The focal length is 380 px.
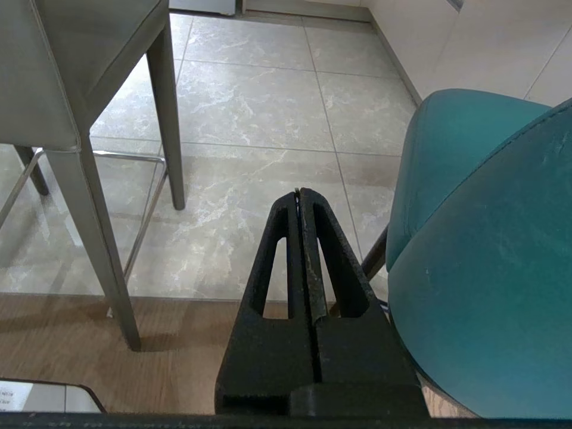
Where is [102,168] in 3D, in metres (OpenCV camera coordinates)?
(-0.558, -0.141, 1.140)

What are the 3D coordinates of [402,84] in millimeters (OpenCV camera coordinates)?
(530, -595, 1775)

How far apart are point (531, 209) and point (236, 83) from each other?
1.55 m

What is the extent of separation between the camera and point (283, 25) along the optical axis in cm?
202.9

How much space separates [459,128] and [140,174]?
970 millimetres

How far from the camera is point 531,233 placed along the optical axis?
6.21 inches

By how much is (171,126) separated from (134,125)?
0.55 m

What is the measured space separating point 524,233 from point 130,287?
0.88 m

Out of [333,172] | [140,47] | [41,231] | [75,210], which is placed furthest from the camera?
[333,172]

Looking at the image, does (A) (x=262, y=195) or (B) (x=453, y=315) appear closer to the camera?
(B) (x=453, y=315)

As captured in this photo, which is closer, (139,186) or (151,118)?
(139,186)

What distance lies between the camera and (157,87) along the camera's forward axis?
76.2 cm

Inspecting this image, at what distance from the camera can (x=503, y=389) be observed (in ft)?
0.74

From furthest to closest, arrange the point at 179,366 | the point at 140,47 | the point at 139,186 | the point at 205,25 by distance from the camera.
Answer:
the point at 205,25, the point at 139,186, the point at 179,366, the point at 140,47

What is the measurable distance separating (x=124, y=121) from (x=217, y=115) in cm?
32.5

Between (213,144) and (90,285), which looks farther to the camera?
(213,144)

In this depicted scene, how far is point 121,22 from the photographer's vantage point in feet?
1.82

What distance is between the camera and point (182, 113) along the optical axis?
1.38 metres

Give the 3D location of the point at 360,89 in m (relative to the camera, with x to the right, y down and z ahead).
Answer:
(0.321, -0.545, 1.689)

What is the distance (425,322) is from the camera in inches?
9.98

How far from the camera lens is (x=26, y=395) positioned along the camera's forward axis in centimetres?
48.2

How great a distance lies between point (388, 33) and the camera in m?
1.88

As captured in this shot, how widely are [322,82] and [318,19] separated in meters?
0.68
